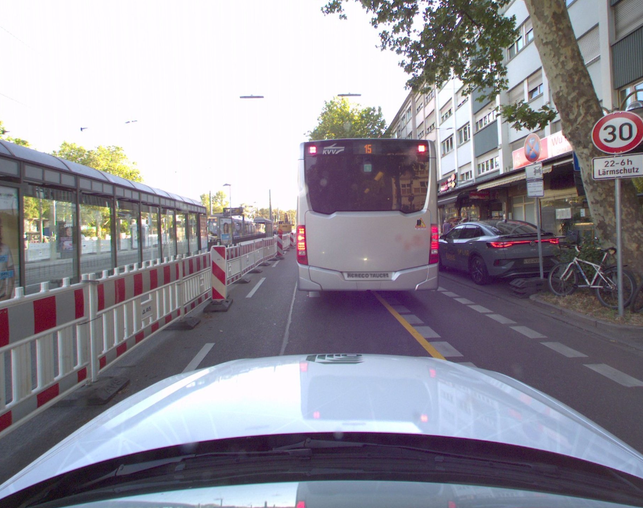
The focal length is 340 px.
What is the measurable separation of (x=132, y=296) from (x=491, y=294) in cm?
690

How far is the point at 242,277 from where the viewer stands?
9979 millimetres

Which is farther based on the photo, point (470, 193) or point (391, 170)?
point (470, 193)

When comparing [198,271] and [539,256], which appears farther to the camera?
[539,256]

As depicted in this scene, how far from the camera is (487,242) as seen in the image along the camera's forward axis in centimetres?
805

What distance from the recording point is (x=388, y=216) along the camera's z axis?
19.4ft

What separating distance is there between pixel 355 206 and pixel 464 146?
21.5 metres

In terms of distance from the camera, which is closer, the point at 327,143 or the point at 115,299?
the point at 115,299

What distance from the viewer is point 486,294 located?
7579mm

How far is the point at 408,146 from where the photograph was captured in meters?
5.78

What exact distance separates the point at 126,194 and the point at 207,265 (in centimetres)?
388

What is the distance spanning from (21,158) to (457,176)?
25.3 meters

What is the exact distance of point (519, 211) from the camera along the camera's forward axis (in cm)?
1787

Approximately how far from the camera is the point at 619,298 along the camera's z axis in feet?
17.0

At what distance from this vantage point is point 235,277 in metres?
9.23

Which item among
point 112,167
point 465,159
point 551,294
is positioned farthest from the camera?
point 112,167

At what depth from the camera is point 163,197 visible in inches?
444

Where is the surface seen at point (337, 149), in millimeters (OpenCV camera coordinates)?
(293, -1811, 5845)

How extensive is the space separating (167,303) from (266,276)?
589 cm

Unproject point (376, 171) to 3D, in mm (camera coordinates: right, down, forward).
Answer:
(972, -1433, 5848)

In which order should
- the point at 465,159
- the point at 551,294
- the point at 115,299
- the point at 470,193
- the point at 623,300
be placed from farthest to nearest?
the point at 465,159
the point at 470,193
the point at 551,294
the point at 623,300
the point at 115,299

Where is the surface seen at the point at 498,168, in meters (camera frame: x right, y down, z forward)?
(10.25, -4.91, 19.14)

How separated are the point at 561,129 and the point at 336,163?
12.9 feet
